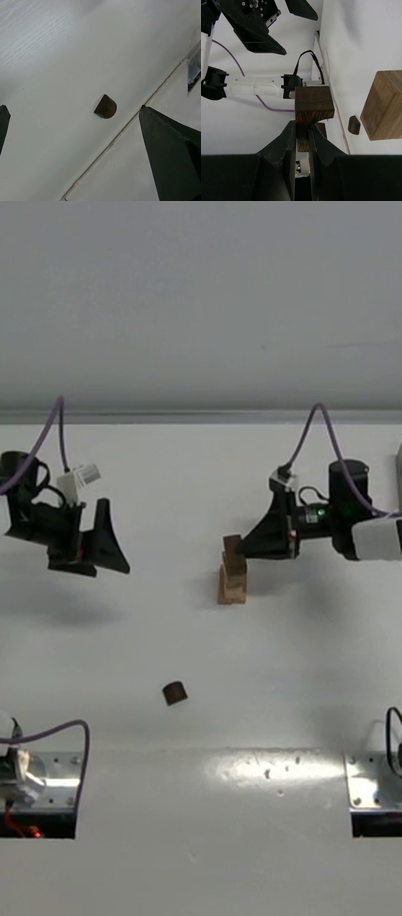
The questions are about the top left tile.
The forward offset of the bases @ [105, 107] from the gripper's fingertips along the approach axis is 119 millimetres.
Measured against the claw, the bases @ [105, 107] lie right.
